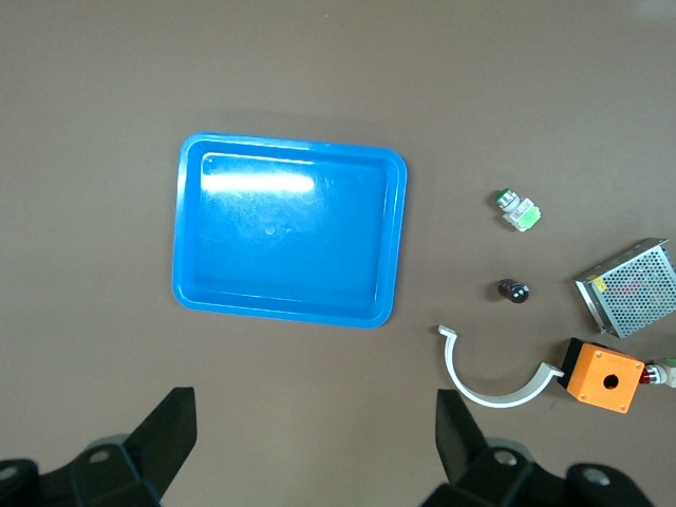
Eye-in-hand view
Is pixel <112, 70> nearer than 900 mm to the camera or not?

yes

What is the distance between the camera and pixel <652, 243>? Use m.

I'd say 0.589 m.

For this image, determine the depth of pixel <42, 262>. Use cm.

Pixel <42, 262> sits about 64.9 cm away.

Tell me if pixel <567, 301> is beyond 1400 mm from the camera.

no

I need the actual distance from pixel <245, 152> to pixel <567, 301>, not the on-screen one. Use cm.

I'd say 53.9 cm.

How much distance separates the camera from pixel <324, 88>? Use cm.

It's roughly 60.5 cm from the lens.

